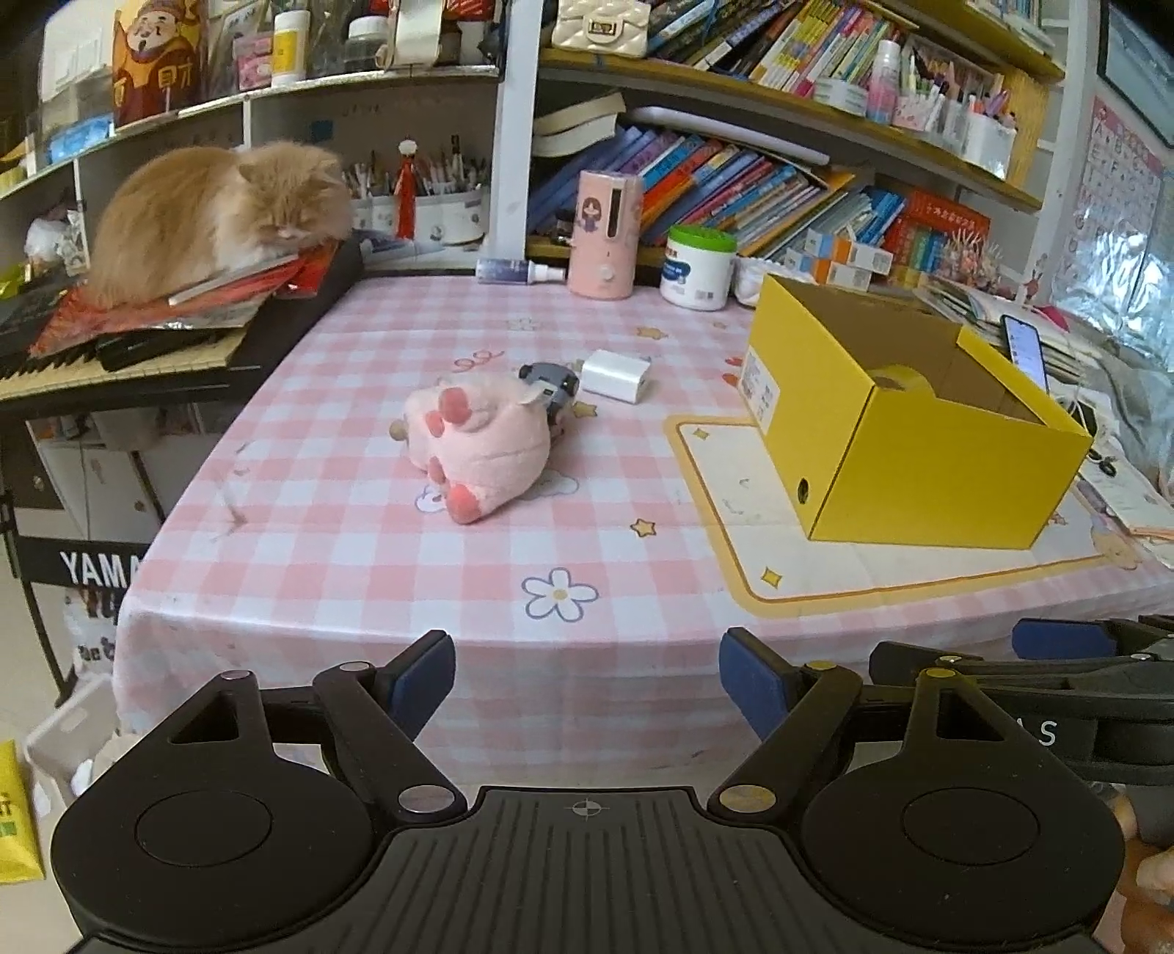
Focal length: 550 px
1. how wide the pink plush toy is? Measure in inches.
My estimate is 3.4 inches.
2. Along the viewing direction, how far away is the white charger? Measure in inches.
It's roughly 17.9 inches from the lens.
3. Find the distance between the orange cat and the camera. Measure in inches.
Around 18.4 inches.
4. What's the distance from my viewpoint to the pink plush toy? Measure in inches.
Roughly 12.0 inches from the viewpoint.
